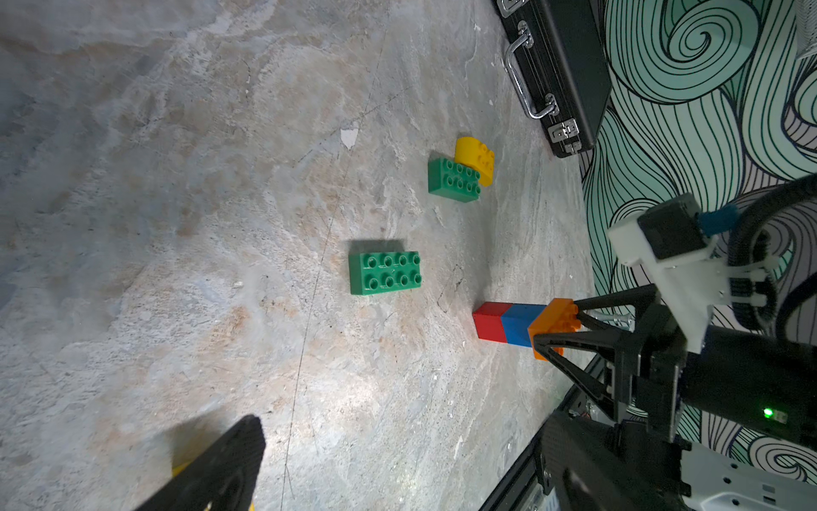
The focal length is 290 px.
Query: How far must I translate sideways so my jaws align with the yellow round-topped brick at (x=475, y=159)? A rough figure will do.
Result: 84 millimeters right
Query: How far does the hand have to reach forward to get level with the yellow round-topped brick at (x=475, y=159)? A rough figure will do.
Result: ~288 millimeters
Query: how much up/down does the arm need to go, in the gripper frame, to face the yellow round-topped brick at (x=475, y=159) straight on
A rough figure will do.
Result: 35 millimeters up
